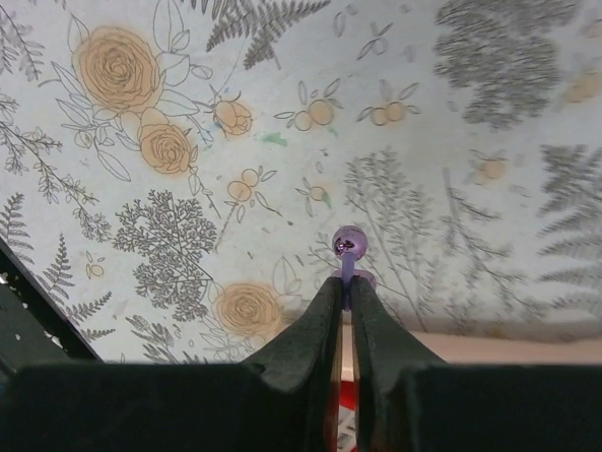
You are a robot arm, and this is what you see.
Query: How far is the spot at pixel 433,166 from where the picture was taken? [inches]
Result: The spot at pixel 433,166 sits about 8.9 in away.
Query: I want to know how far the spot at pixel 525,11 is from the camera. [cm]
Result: Its depth is about 19.1 cm.
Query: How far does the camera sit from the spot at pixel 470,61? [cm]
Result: 20.2 cm, roughly.
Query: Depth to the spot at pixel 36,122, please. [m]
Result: Maybe 0.237 m.
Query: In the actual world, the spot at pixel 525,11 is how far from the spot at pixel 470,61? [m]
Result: It's about 0.031 m.
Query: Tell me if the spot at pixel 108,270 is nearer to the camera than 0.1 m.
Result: No
